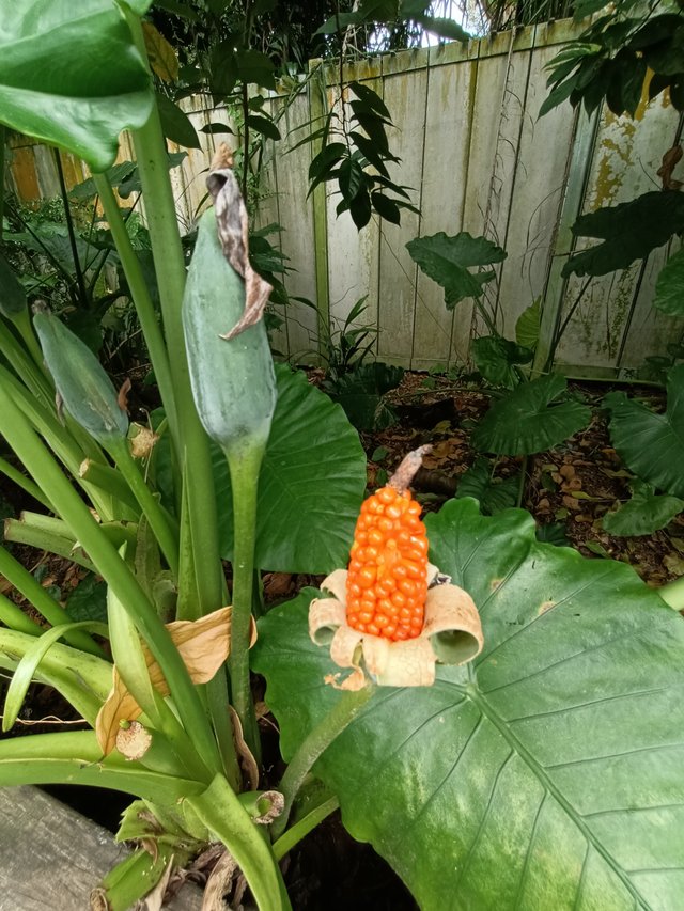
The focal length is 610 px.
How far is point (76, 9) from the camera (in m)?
0.31
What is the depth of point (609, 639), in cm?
52.8
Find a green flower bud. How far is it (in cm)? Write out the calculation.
Pixel: (221, 357)
Opposite edges: (202, 216), (245, 449)
Span in the image = √((245 - 202)² + (449 - 216)²) = 237 px
Actual span ≈ 14.8 cm
Depth = focal length · actual span / span in the image = 610 · 14.8 / 237 = 38.1 cm
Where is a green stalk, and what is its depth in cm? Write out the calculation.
Pixel: (177, 355)
Opposite edges: (135, 17), (216, 607)
Span in the image = √((216 - 135)² + (607 - 17)²) = 596 px
Actual span ≈ 44.1 cm
Depth = focal length · actual span / span in the image = 610 · 44.1 / 596 = 45.1 cm
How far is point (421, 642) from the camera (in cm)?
36.0
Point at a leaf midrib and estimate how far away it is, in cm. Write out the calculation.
Pixel: (550, 787)
Opposite edges: (467, 685), (651, 909)
Span in the image = √((651 - 467)² + (909 - 685)²) = 290 px
Actual span ≈ 23.5 cm
Depth = focal length · actual span / span in the image = 610 · 23.5 / 290 = 49.4 cm
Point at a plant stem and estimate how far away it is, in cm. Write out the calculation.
Pixel: (245, 580)
Opposite edges: (245, 448), (253, 753)
Span in the image = √((253 - 245)² + (753 - 448)²) = 305 px
Actual span ≈ 23.1 cm
Depth = focal length · actual span / span in the image = 610 · 23.1 / 305 = 46.2 cm
